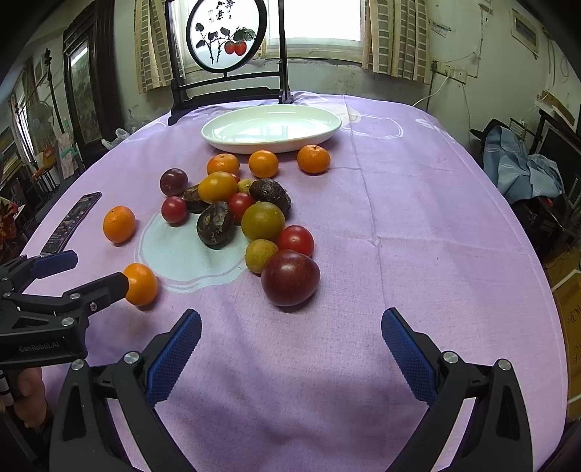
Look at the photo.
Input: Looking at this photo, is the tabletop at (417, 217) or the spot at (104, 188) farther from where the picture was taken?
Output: the spot at (104, 188)
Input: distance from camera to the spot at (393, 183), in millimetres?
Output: 266 mm
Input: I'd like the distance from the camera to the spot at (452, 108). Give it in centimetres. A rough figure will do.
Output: 81 cm
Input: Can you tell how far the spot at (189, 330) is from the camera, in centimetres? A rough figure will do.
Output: 9 cm
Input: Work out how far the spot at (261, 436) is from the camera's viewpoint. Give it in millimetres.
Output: 100 mm
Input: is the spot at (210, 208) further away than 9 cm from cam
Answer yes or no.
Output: yes
